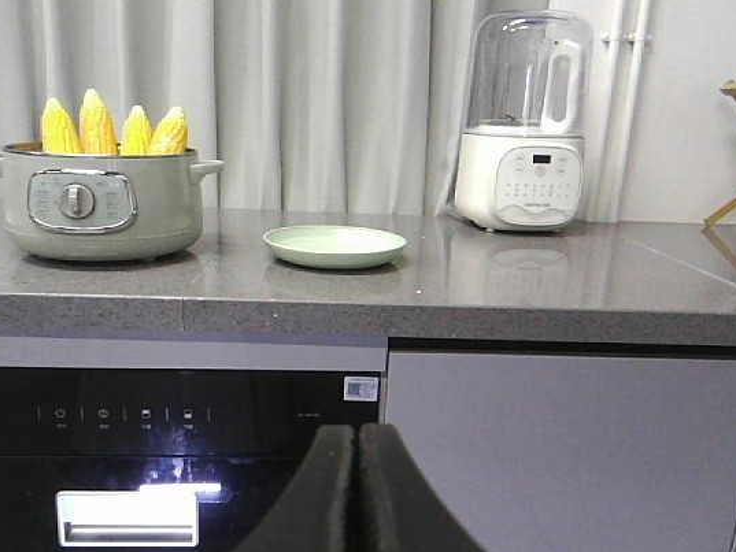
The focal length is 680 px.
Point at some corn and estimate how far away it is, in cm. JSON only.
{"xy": [59, 128], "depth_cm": 92.0}
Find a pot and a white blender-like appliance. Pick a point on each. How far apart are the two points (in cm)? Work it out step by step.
Pot: at (74, 206), depth: about 78.1 cm
White blender-like appliance: at (521, 144), depth: about 113.8 cm
Difference in the image plane: about 61.5 cm
Depth difference = 113.8 - 78.1 = 35.7 cm
Total distance = sqrt(difference in the image plane^2 + depth difference^2) = sqrt(61.5^2 + 35.7^2) = 71.1 cm
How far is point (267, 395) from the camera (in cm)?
78.9
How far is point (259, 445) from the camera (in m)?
0.807
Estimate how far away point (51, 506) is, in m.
0.812
